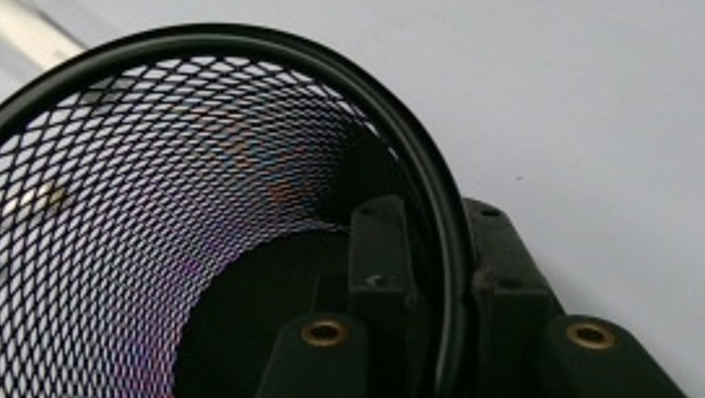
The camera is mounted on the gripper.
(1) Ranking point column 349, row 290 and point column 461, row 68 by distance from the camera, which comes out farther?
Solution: point column 461, row 68
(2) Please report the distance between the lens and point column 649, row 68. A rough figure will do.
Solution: about 230 mm
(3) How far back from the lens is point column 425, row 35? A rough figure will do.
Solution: about 257 mm
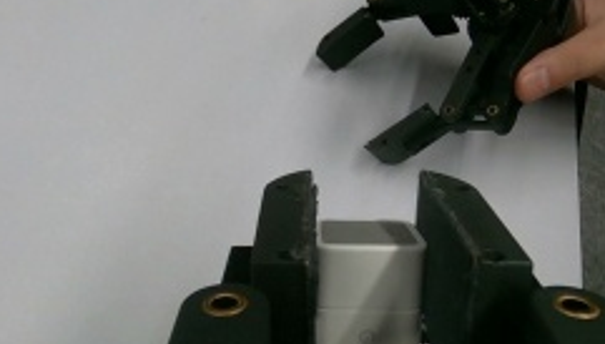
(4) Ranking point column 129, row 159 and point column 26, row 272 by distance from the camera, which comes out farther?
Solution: point column 129, row 159
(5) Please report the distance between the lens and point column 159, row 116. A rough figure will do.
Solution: about 306 mm
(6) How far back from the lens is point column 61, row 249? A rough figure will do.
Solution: about 251 mm
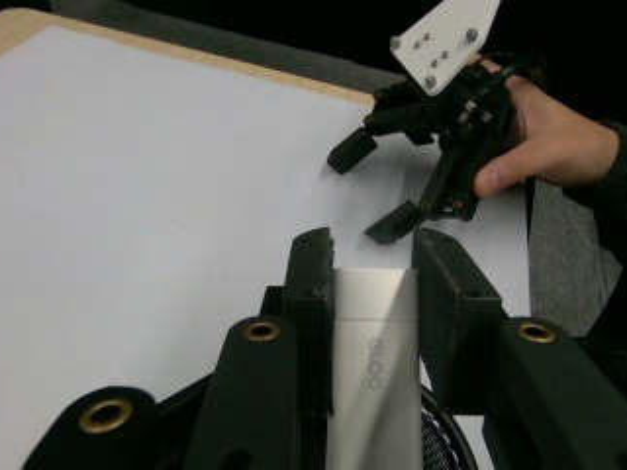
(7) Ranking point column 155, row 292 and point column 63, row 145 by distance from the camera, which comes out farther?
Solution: point column 63, row 145
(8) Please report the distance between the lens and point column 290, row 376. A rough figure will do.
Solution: about 61 mm
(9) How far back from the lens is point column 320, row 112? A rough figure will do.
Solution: about 409 mm
